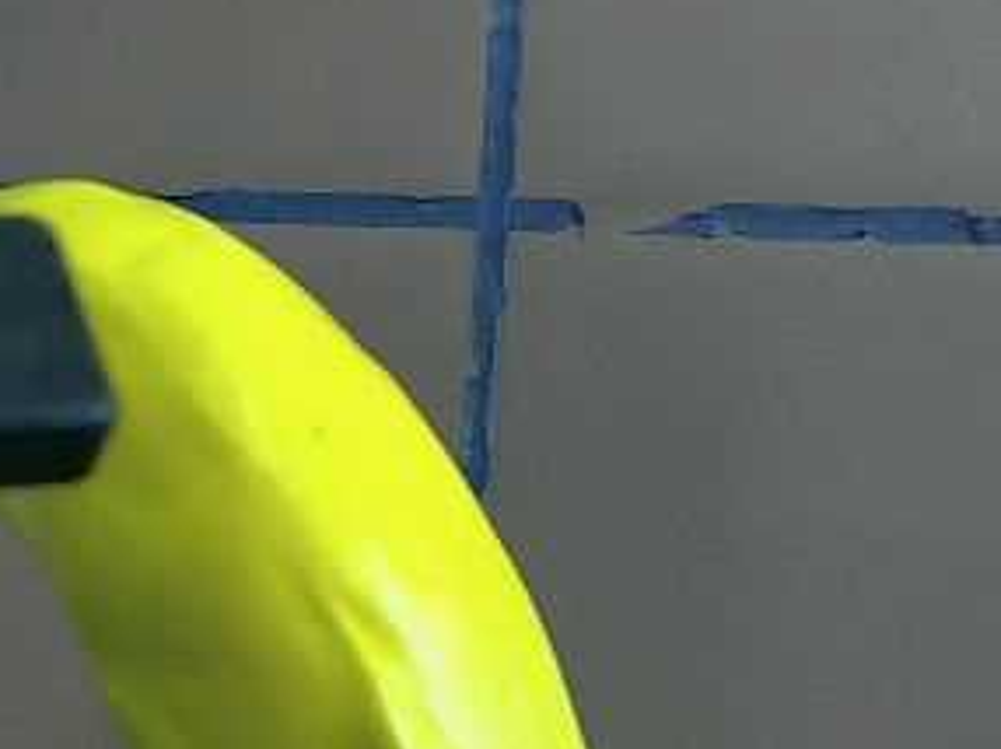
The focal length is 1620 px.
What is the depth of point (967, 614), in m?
0.400
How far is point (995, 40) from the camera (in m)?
0.439
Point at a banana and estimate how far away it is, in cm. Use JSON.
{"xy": [302, 617], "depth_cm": 12.9}
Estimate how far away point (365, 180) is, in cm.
47.0
